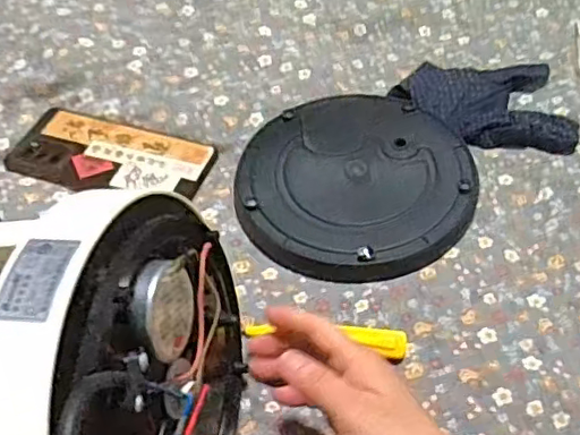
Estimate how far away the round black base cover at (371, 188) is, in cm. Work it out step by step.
Edge pixels: (233, 188), (479, 188)
Actual size ≈ 20.0 cm
Size in the image = 479 - 233 = 246 px
Focal length ≈ 640 px
Depth = focal length × actual size / size in the image = 640 × 20.0 / 246 = 52.0 cm
